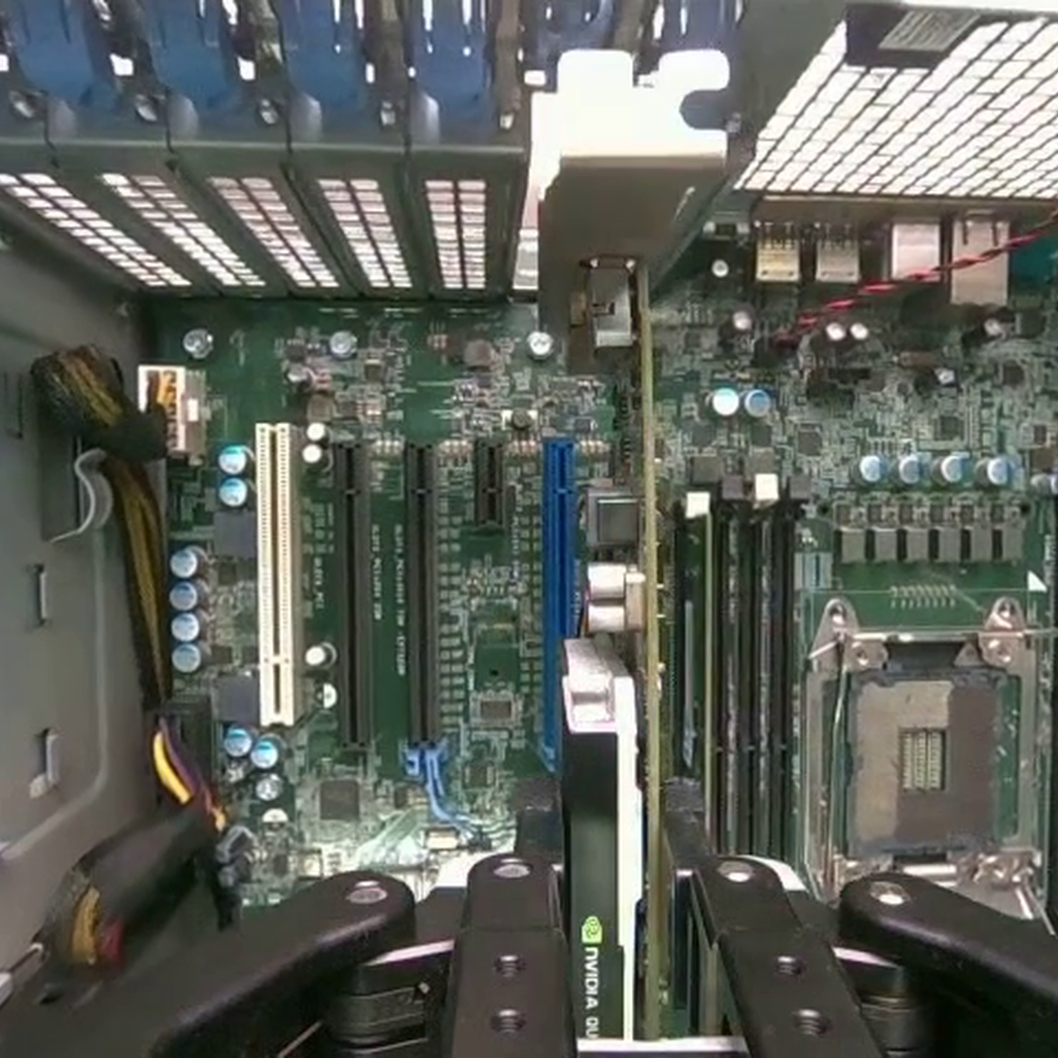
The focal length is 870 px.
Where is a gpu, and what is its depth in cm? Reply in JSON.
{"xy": [600, 739], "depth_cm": 13.2}
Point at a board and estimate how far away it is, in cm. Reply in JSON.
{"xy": [452, 397], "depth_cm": 26.1}
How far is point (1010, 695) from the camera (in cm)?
27.8
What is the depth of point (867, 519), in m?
0.27
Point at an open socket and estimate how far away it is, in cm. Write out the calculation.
Pixel: (926, 752)
Opposite edges: (803, 747), (1037, 747)
Size in pixels = 1037 - 803 = 234 px
Real size: about 7.8 cm
Distance = focal length * real size / size in pixels = 870 * 7.8 / 234 = 29.0 cm
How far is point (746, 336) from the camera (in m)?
0.27
